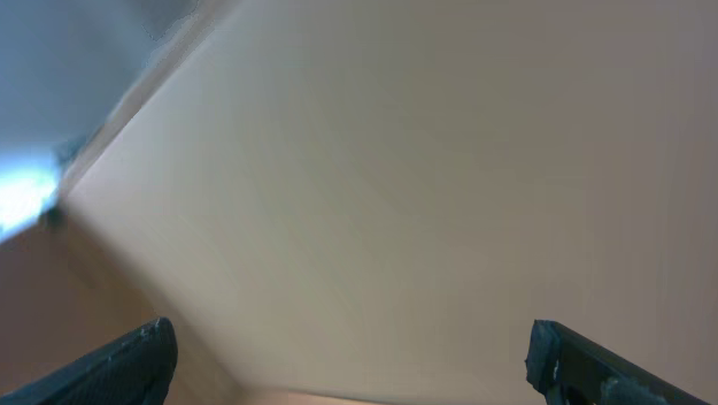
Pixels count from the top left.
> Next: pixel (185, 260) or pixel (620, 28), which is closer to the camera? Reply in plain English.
Pixel (620, 28), I think.
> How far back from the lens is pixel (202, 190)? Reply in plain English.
The depth is 68.7 centimetres.
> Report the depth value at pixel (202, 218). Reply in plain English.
That's 73.8 centimetres.
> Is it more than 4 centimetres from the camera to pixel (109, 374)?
Yes.
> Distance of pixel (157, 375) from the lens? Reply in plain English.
The camera is 8.6 centimetres from pixel (157, 375).
